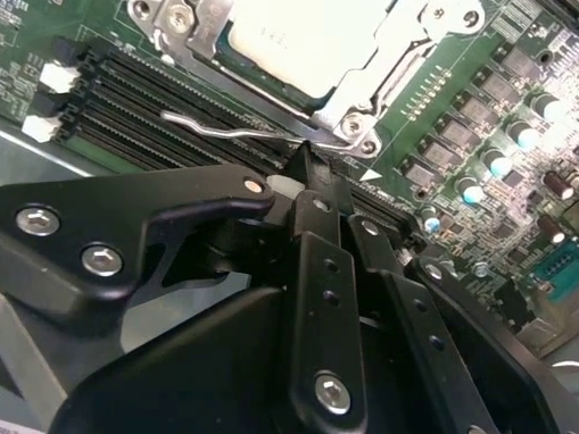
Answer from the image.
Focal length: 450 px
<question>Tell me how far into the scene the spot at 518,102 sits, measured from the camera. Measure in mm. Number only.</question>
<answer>166</answer>
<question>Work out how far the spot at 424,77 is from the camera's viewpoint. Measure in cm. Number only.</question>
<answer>16.0</answer>
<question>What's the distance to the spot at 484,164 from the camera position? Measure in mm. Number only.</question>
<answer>180</answer>
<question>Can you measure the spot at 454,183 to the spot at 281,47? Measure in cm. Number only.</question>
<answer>9.1</answer>
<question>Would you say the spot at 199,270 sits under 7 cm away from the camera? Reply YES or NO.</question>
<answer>NO</answer>
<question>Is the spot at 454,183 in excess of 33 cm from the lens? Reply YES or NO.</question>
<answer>NO</answer>
